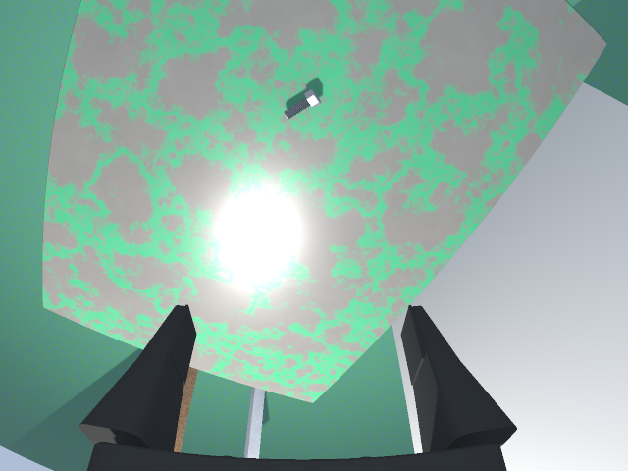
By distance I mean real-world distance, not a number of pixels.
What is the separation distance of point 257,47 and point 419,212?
261 mm

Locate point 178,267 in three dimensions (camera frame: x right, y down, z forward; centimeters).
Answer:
(-18.2, 4.3, 50.3)

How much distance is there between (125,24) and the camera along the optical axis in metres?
0.323

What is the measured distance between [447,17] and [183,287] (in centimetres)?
46.8

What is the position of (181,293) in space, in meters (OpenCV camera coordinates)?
(-0.188, 0.083, 0.532)

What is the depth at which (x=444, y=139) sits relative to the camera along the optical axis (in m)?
0.403

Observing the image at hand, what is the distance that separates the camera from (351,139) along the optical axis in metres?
0.404

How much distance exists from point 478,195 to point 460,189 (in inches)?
1.03

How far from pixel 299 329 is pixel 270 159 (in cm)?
27.3

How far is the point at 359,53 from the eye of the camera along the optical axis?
35.1 centimetres

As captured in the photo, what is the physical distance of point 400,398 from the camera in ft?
6.031

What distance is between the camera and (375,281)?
20.44 inches

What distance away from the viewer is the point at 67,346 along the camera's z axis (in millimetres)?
1630

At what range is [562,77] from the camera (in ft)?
1.161

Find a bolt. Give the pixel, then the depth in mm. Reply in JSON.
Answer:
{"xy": [303, 104], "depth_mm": 370}
